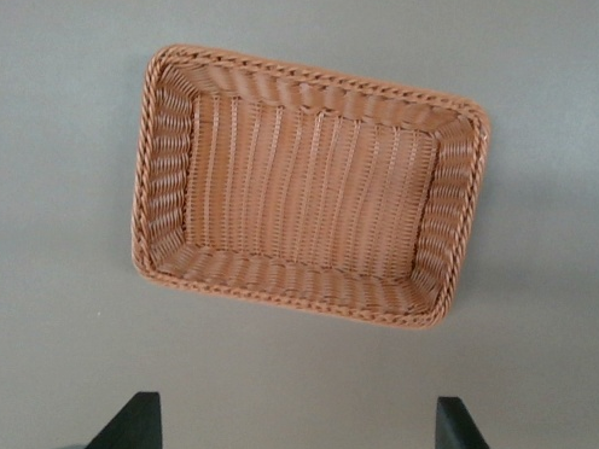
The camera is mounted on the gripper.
What's the z-distance of the empty brown wicker basket seen at column 314, row 73 from the camera? Approx. 461 millimeters.
depth from camera for the point at column 395, row 64 Approx. 510 millimeters.
The point at column 463, row 182 is less than 600 millimeters from camera, true? Answer yes or no. Yes.
Give me the depth of the point at column 217, row 93. Approx. 519 millimeters.
